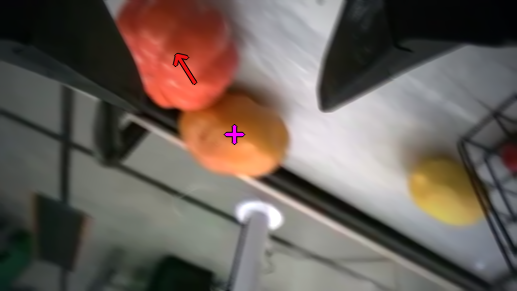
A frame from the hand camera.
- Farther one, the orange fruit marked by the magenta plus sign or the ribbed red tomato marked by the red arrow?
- The orange fruit.
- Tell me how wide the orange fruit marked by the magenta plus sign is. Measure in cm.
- 9.0 cm.
